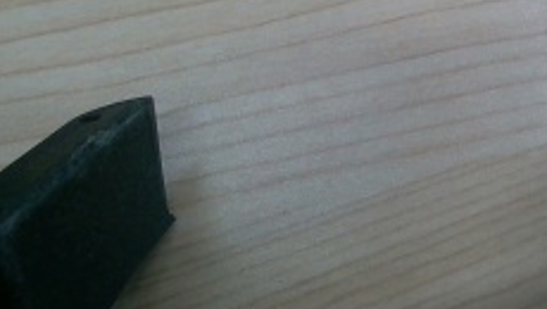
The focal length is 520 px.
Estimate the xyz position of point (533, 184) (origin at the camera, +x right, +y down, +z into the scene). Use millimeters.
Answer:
(50, 6, 94)

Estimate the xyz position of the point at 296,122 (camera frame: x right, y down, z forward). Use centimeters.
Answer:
(0.5, -0.7, 10.5)

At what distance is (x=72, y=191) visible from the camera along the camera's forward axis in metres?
0.069

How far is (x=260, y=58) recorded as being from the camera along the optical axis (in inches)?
4.36

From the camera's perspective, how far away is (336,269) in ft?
0.310

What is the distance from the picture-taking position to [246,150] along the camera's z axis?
10.4cm

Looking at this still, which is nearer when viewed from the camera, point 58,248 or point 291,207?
point 58,248

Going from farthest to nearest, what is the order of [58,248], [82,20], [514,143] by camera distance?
[82,20], [514,143], [58,248]

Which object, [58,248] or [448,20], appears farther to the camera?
[448,20]

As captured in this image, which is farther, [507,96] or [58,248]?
[507,96]

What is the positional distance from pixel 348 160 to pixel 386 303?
27 millimetres

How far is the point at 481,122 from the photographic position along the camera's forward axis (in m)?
0.100

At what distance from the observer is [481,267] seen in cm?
9.1

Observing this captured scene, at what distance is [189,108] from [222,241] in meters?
0.028

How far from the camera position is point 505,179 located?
95mm

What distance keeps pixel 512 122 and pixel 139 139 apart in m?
0.070

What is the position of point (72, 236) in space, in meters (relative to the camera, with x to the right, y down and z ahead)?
(-0.024, 0.010, 0.069)

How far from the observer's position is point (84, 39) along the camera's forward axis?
0.385 feet

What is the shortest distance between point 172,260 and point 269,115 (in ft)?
0.107

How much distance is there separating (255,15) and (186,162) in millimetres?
36

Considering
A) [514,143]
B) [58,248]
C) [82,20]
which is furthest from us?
[82,20]

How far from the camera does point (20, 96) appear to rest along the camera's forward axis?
11.4 cm
